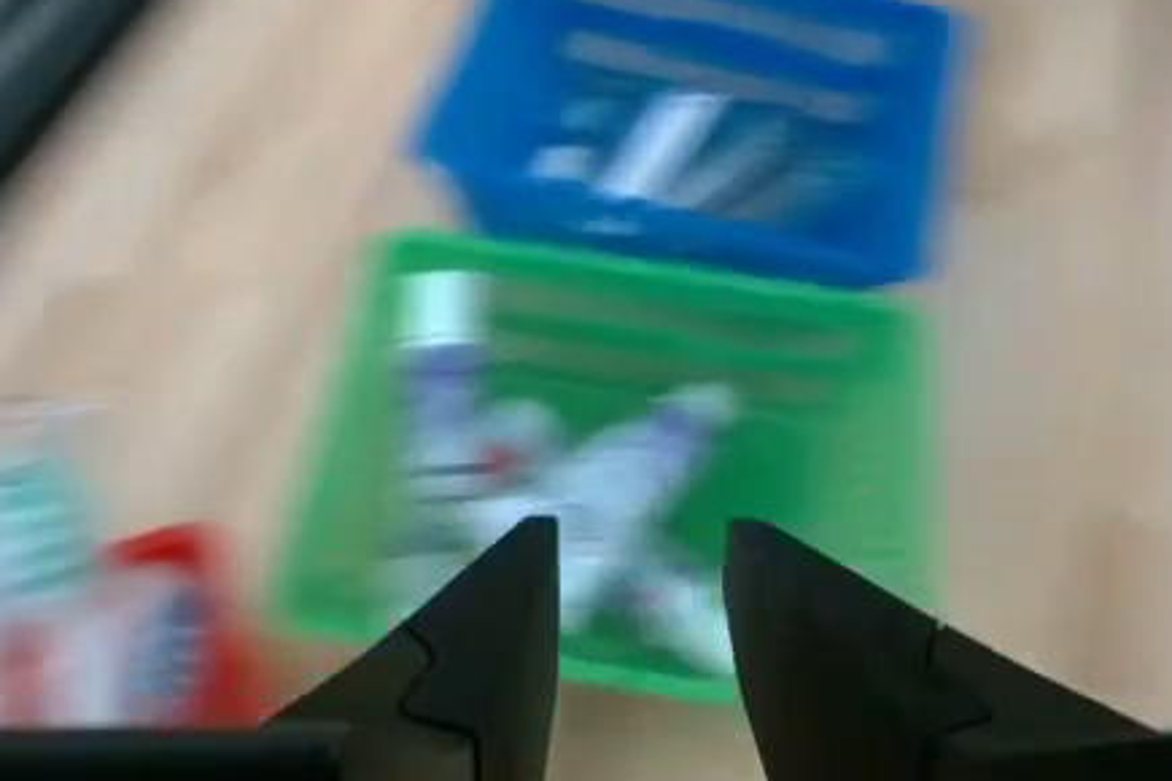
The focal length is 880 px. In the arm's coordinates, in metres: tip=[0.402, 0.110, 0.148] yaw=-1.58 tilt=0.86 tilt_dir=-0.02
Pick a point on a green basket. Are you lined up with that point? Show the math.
Green basket: pixel (610, 327)
Spot straight below the gripper: (600, 746)
Error right in the picture ≈ 0.003 m
Error up in the picture ≈ 0.110 m
Picture right, in the arm's axes = (cos(yaw), sin(yaw)) = (cos(-1.58), sin(-1.58)) = (-0.009, -1.000)
Picture up, in the arm's axes = (-sin(yaw), cos(yaw)) = (1.000, -0.009)
Move = error right × picture right + error up × picture up = 0.003 × (-0.009, -1.000) + 0.110 × (1.000, -0.009) = (0.110, -0.004) m
Target = tip + move = (0.402, 0.110) + (0.110, -0.004) = (0.512, 0.106) m
Length of the move = √(0.110² + (-0.004)²) = 0.110 m
Lined up (within 0.02 m)? 0.110 ≥ 0.02, so no
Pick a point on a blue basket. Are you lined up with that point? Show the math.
Blue basket: pixel (610, 9)
Spot straight below the gripper: (600, 746)
Error right in the picture ≈ 0.005 m
Error up in the picture ≈ 0.244 m
Picture right, in the arm's axes = (cos(yaw), sin(yaw)) = (cos(-1.58), sin(-1.58)) = (-0.009, -1.000)
Picture up, in the arm's axes = (-sin(yaw), cos(yaw)) = (1.000, -0.009)
Move = error right × picture right + error up × picture up = 0.005 × (-0.009, -1.000) + 0.244 × (1.000, -0.009) = (0.244, -0.007) m
Target = tip + move = (0.402, 0.110) + (0.244, -0.007) = (0.646, 0.103) m
Length of the move = √(0.244² + (-0.007)²) = 0.244 m
Lined up (within 0.02 m)? 0.244 ≥ 0.02, so no
